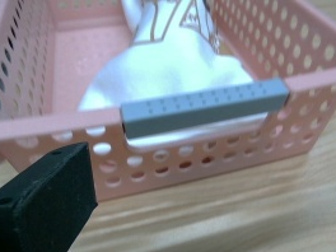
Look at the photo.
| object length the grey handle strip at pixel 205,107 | 78 millimeters |
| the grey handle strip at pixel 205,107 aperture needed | 14 millimeters |
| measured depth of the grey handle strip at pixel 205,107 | 122 millimeters |
